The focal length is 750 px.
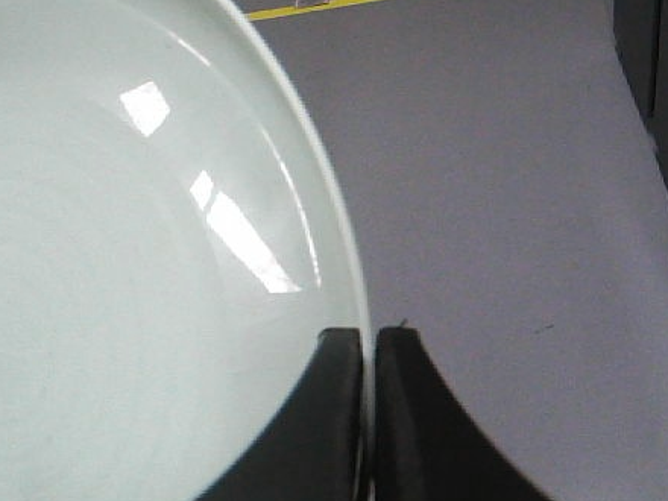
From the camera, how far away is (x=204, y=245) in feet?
0.498

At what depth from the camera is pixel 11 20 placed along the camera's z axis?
0.161 meters

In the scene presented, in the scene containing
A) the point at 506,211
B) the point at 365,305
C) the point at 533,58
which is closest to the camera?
the point at 365,305

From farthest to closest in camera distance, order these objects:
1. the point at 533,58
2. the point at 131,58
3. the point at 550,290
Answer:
the point at 533,58 > the point at 550,290 > the point at 131,58

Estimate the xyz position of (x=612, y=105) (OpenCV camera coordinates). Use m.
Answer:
(0.666, -0.347, 1.747)

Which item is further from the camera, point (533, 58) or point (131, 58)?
point (533, 58)

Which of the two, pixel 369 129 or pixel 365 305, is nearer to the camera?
pixel 365 305

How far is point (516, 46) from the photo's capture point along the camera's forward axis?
2005 millimetres

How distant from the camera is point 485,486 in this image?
0.246 ft

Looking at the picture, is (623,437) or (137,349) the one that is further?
(623,437)

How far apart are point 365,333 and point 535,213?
59.27 inches

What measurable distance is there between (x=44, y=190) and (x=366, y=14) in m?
2.277

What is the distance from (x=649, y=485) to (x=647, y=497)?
0.019m

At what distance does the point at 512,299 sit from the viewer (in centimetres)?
143.1

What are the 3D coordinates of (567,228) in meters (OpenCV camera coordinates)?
(0.479, -0.045, 1.519)

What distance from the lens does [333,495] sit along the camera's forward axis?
0.248ft

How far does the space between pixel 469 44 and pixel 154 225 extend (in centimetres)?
203.6

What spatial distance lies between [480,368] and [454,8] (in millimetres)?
1296

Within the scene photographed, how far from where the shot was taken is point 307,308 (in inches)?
5.63

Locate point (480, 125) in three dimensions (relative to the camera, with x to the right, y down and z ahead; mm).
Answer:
(360, -308, 1808)

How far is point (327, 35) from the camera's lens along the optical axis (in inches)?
89.59

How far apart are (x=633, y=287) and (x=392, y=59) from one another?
40.32 inches

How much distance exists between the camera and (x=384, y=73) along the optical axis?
2063 mm
